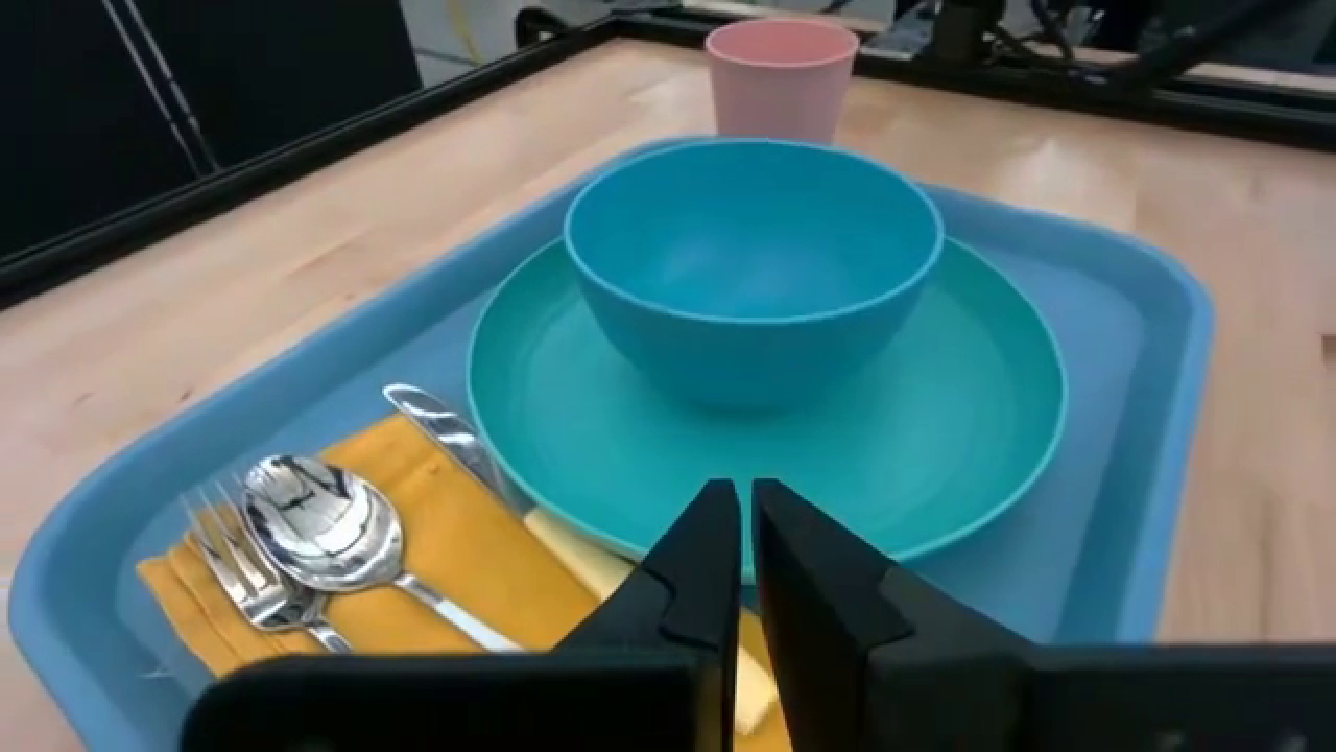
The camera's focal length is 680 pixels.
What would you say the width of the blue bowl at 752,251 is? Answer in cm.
About 13.0 cm
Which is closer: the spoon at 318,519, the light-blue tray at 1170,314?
The spoon
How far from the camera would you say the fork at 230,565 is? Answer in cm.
About 24.0 cm
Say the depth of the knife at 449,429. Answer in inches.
About 11.8 in
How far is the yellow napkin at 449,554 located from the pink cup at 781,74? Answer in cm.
About 28.3 cm
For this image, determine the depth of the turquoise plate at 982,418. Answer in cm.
About 28.1 cm
